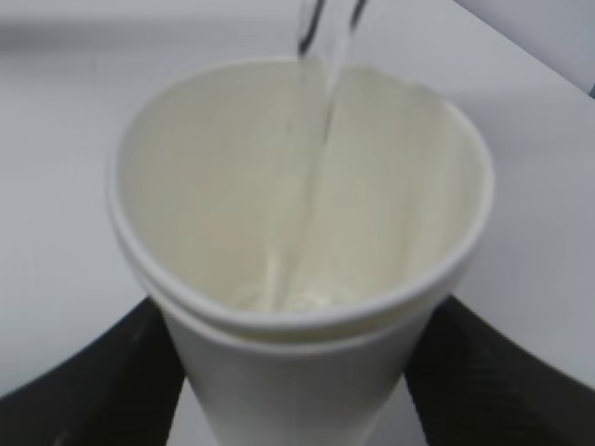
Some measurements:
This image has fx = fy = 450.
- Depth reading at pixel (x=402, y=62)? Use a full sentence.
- The depth at pixel (x=402, y=62) is 44.2 centimeters.
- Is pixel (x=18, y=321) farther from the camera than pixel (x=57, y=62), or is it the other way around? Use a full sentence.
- Of pixel (x=18, y=321) and pixel (x=57, y=62), the one sitting further away is pixel (x=57, y=62).
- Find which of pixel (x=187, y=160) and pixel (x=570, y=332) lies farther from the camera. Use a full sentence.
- Looking at pixel (x=187, y=160) and pixel (x=570, y=332), the one further back is pixel (x=570, y=332).
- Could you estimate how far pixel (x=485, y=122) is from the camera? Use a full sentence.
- Pixel (x=485, y=122) is at a depth of 36.8 centimeters.
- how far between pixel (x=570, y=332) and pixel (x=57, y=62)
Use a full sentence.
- The actual distance between pixel (x=570, y=332) and pixel (x=57, y=62) is close to 40.5 centimeters.
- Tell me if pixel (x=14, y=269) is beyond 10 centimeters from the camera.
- Yep.
